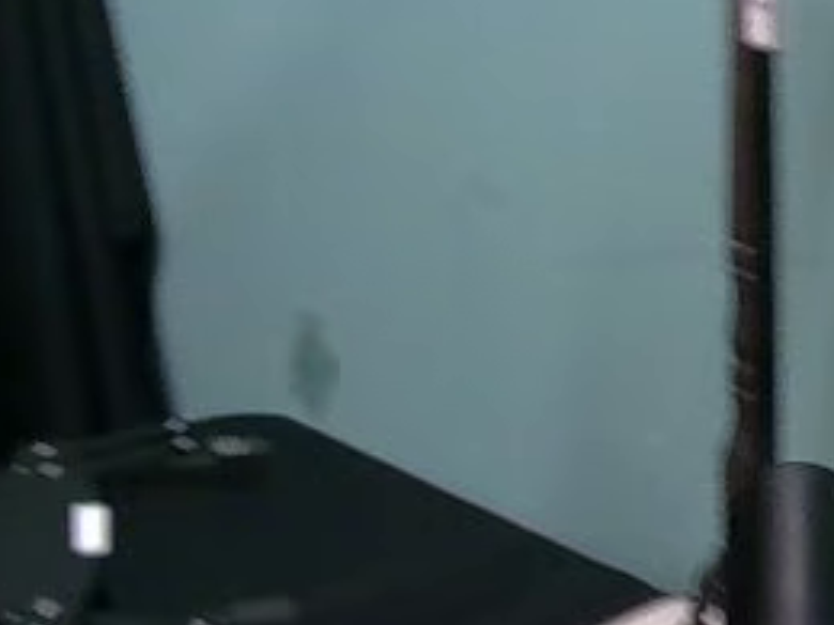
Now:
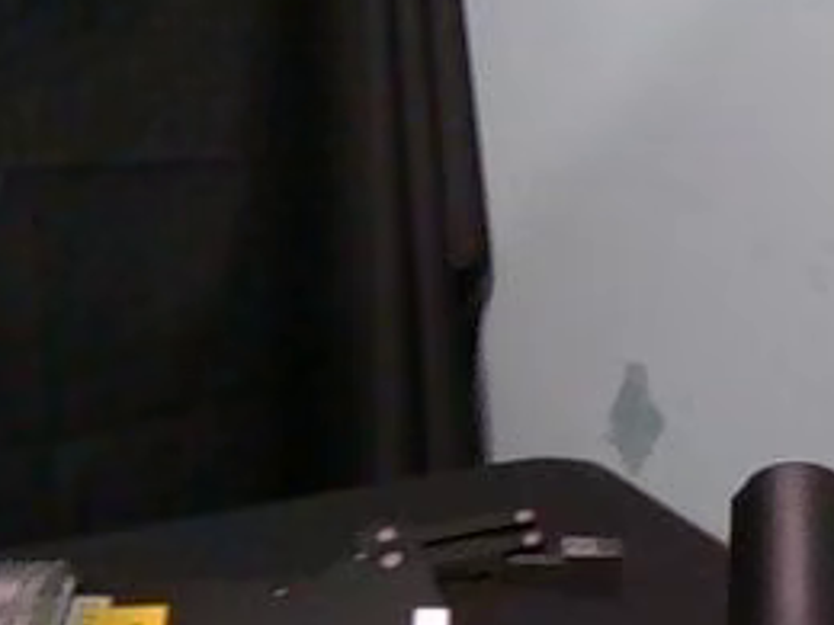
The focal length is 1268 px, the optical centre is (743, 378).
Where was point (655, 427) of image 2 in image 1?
[333, 373]
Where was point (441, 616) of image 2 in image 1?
[99, 511]
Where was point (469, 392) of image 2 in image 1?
[150, 359]
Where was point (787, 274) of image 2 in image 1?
[436, 213]
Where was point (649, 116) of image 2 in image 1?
[298, 75]
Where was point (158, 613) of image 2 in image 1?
out of view
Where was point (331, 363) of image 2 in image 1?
out of view
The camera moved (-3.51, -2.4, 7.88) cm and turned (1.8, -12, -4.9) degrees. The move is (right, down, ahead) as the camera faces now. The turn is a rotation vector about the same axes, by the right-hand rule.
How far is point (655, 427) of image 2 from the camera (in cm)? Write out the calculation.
In image 1: (333, 373)
Lens distortion: small
Corrected for the turn = (333, 373) rotated by (-1.8, 12, 4.9) degrees = (611, 390)
Parallax in x = 611 − 655 = -44 px
Pixels from centre = 611 − 743 = -132 px
Depth = (focal length × move right − pixels from centre × move ahead) ÷ parallax = (1268 × (-3.51) − (-132) × 7.88) ÷ (-44) = (-4450.68 − (-1040.16)) ÷ (-44) = -3410.52 ÷ (-44) = 77.5 cm
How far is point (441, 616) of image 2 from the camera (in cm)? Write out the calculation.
In image 1: (99, 511)
Lens distortion: small
Corrected for the turn = (99, 511) rotated by (-1.8, 12, 4.9) degrees = (394, 499)
Parallax in y = 499 − 616 = -117 px
Pixels from centre = 499 − 378 = 121 px
Depth = (focal length × move down − pixels from centre × move ahead) ÷ parallax = (1268 × (-2.4) − 121 × 7.88) ÷ (-117) = (-3043.2 − 953.48) ÷ (-117) = -3996.68 ÷ (-117) = 34.2 cm
